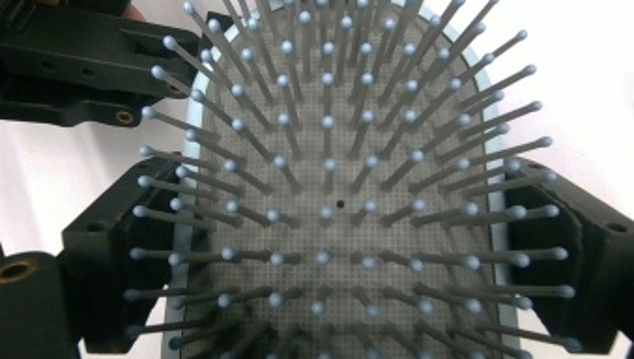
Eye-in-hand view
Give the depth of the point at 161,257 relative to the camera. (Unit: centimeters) Approximately 7 centimeters.
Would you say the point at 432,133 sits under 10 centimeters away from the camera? Yes
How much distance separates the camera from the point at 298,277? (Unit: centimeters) I'd estimate 8 centimeters.
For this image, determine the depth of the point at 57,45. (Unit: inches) Around 4 inches.
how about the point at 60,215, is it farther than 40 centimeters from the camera No
